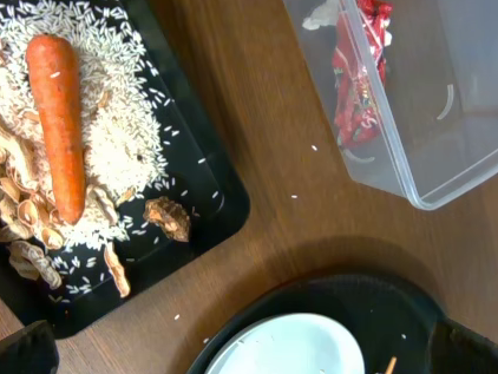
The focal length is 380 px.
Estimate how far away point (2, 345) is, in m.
0.08
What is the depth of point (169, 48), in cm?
28.5
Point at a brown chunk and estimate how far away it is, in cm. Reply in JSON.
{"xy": [166, 215], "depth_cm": 30.7}
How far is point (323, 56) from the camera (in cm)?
31.9
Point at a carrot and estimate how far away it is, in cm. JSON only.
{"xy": [51, 56], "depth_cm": 24.9}
